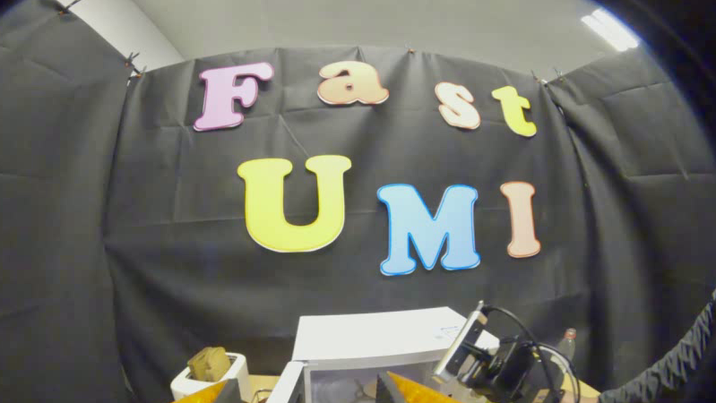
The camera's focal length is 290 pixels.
[request] Depth reading at the spot at 290,377, in centimeters?
[reply] roughly 37.3 centimeters
[request] Depth reading at the spot at 183,141, in centimeters?
[reply] roughly 83.0 centimeters
[request] Depth reading at the spot at 514,302, in centimeters?
[reply] roughly 92.3 centimeters
[request] Depth reading at the spot at 165,184, in centimeters?
[reply] roughly 77.5 centimeters
